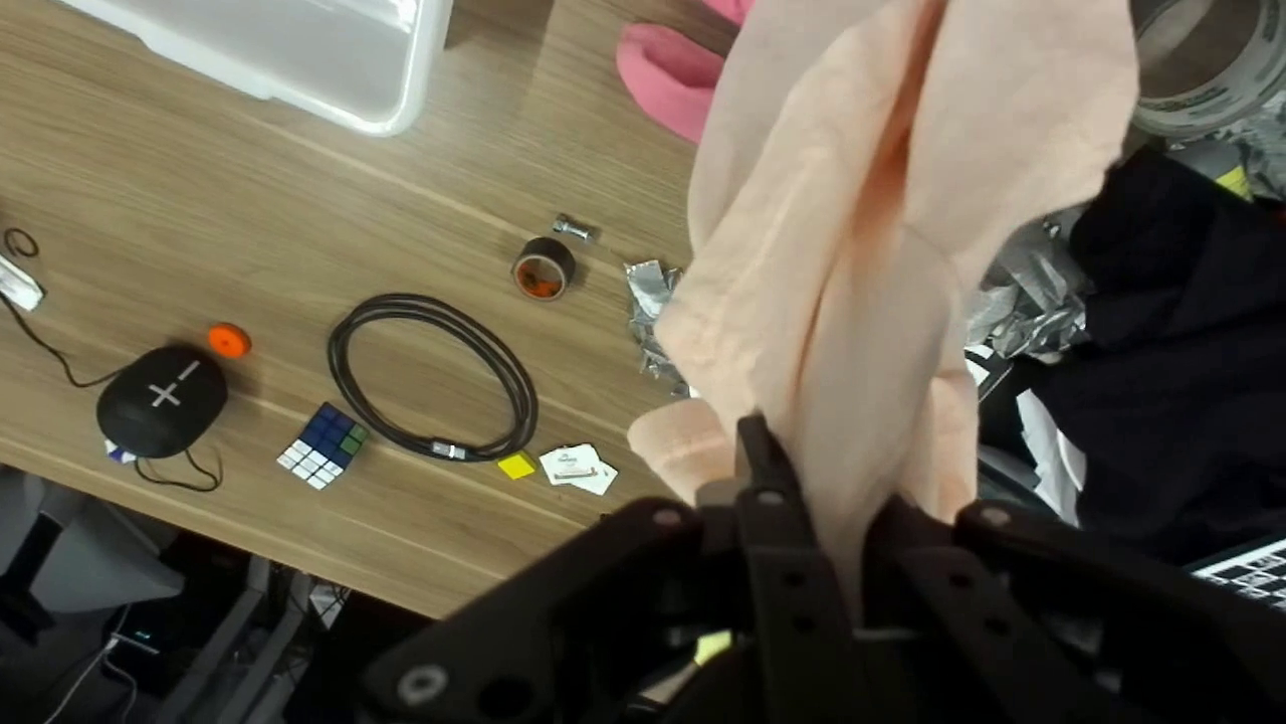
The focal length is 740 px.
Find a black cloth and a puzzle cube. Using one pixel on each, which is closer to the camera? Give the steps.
Black cloth: at (1175, 373), depth ~ 47.5 cm
Puzzle cube: at (324, 445), depth ~ 83.7 cm
Depths: 47.5 < 83.7
Answer: black cloth
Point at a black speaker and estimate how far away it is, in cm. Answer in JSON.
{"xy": [162, 401], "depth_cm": 76.3}
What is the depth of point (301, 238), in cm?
68.7
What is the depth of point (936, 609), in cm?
9.2
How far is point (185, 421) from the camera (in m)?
0.783
